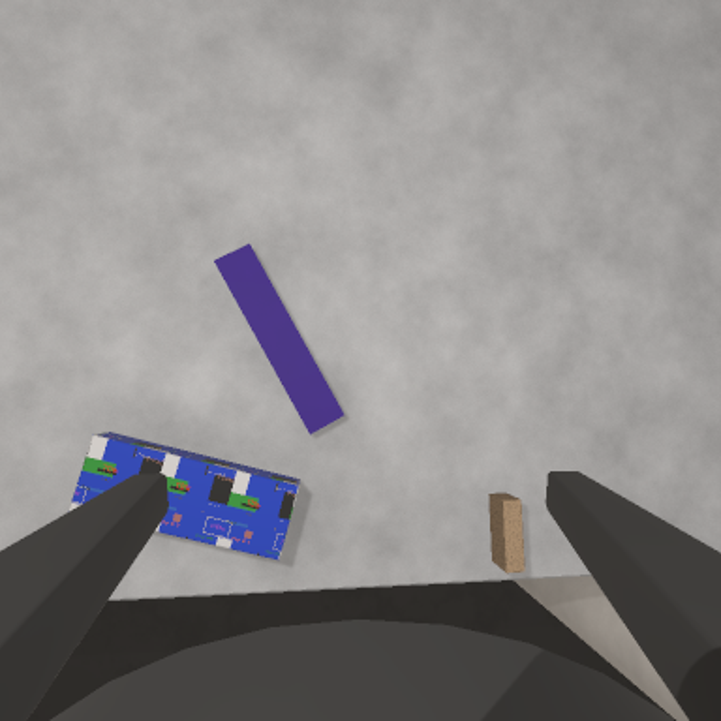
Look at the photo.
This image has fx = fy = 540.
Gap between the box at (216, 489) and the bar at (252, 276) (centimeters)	3.8 centimeters
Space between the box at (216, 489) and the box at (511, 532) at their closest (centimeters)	16.0 centimeters
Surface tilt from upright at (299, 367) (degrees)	90°
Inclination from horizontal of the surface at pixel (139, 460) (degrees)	0°
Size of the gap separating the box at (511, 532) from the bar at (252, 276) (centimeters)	14.1 centimeters
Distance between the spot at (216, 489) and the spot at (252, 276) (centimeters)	16.7 centimeters
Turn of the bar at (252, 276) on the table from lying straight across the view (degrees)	61°
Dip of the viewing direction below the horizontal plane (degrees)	83°
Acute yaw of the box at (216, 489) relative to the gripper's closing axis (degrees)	15°
